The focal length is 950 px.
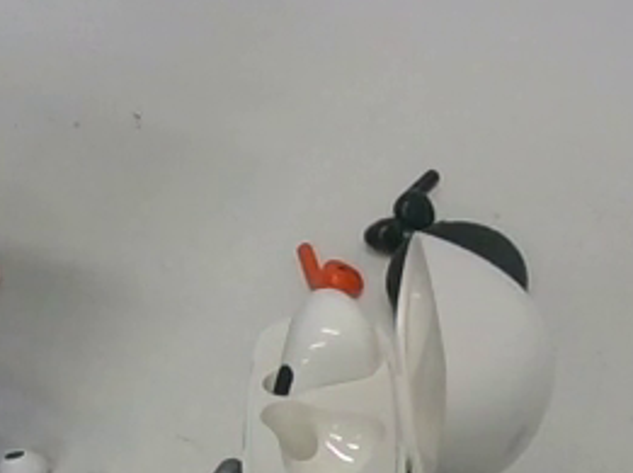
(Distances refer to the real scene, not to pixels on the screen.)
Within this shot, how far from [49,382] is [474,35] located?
249 mm

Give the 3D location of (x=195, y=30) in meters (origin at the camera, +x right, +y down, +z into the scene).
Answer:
(-0.059, -0.098, 0.478)

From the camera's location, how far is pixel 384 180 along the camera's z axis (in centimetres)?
38.9

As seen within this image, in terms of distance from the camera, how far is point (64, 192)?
1.334ft

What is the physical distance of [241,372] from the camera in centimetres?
32.9

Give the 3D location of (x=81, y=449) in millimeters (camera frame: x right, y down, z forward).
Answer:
(-80, 72, 314)

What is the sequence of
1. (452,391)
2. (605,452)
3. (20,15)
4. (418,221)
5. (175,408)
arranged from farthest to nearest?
(20,15) > (418,221) > (175,408) > (605,452) > (452,391)

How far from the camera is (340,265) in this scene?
13.68 inches

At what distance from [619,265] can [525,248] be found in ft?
0.114

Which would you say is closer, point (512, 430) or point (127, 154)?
point (512, 430)

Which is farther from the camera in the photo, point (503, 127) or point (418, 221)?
point (503, 127)

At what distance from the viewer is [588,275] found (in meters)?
0.342

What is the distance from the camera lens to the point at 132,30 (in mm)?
484

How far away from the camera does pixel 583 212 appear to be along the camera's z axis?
0.364m

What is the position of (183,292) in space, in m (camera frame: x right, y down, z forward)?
(-0.050, 0.022, 0.359)

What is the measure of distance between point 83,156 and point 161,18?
10.2cm

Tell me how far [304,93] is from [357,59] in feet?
0.106

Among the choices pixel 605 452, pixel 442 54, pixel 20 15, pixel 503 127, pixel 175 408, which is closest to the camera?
pixel 605 452

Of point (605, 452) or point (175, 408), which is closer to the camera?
point (605, 452)

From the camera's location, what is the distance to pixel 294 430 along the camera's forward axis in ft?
0.391

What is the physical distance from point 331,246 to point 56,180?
0.419 feet

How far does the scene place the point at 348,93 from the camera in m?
0.431

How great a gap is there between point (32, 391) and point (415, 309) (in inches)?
9.60
